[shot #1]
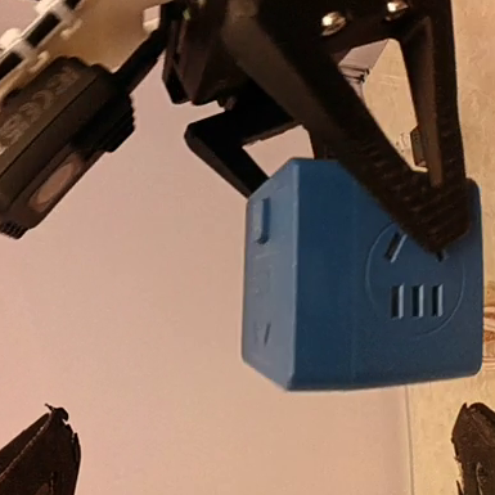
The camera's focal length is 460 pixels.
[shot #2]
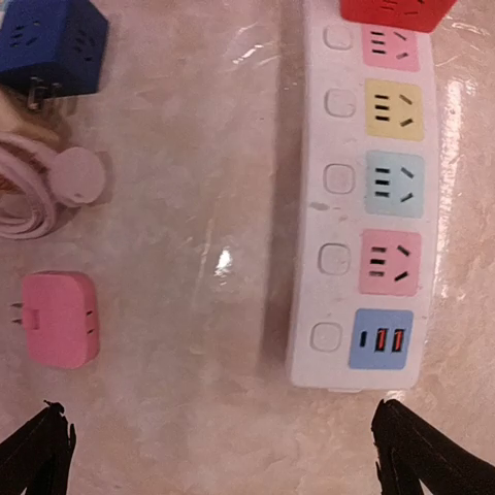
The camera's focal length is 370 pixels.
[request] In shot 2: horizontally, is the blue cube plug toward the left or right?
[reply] left
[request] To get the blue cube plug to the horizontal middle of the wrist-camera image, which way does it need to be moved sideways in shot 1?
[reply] left
